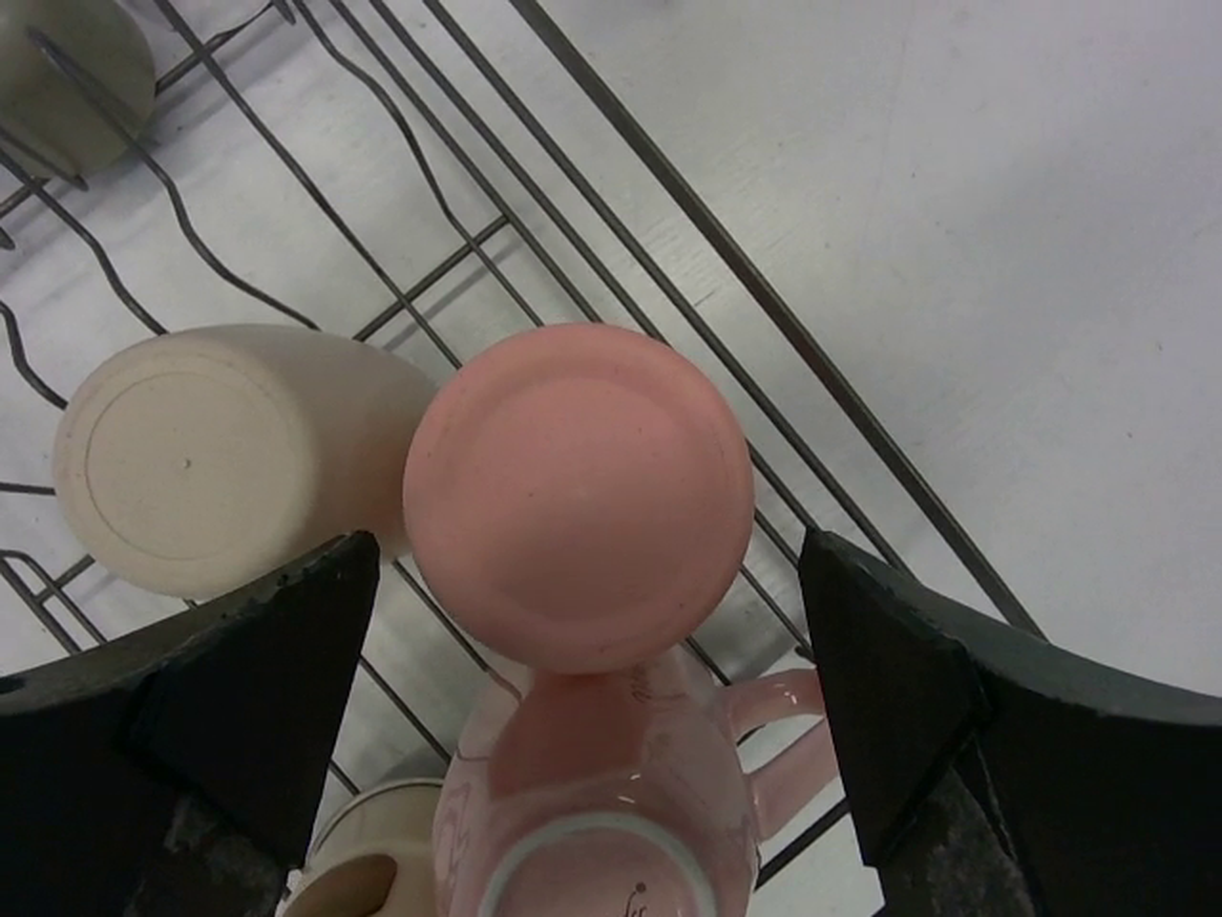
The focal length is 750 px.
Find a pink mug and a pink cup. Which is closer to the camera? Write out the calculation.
Pink mug: pixel (604, 782), depth ≈ 14.7 cm
Pink cup: pixel (579, 497), depth ≈ 12.4 cm
Depths: 12.4 < 14.7
Closer to the camera: pink cup
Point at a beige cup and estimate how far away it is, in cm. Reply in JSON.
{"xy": [226, 447], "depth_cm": 14.7}
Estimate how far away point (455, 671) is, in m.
0.275
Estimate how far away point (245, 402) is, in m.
0.147
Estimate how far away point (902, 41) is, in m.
0.286
